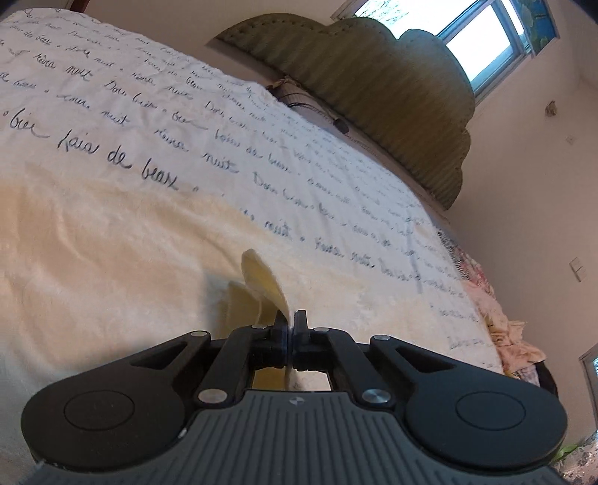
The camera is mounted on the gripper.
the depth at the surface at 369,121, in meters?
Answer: 1.463 meters
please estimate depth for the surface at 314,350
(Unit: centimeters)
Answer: 10.0 centimeters
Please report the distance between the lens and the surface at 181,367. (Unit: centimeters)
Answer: 7.3 centimeters
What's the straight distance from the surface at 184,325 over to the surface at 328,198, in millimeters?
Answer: 315 millimeters
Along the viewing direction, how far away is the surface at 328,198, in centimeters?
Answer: 41.6 centimeters
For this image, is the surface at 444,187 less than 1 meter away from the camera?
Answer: no
